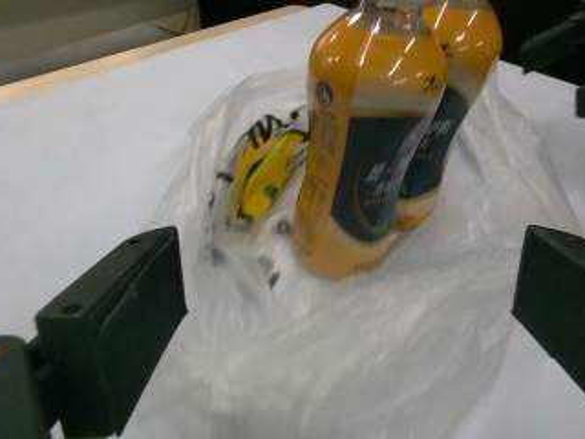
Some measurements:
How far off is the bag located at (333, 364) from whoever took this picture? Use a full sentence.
From the viewpoint of this photo, the bag located at (333, 364) is 8 in away.
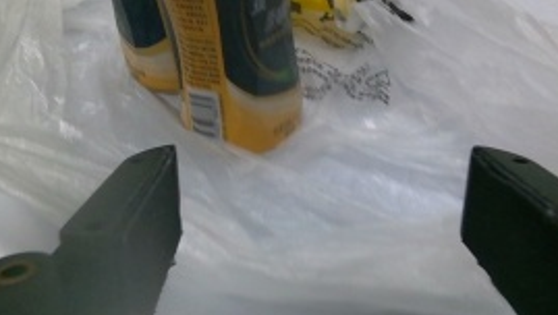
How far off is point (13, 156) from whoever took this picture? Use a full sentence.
From the viewpoint of this photo, point (13, 156) is 9 in away.
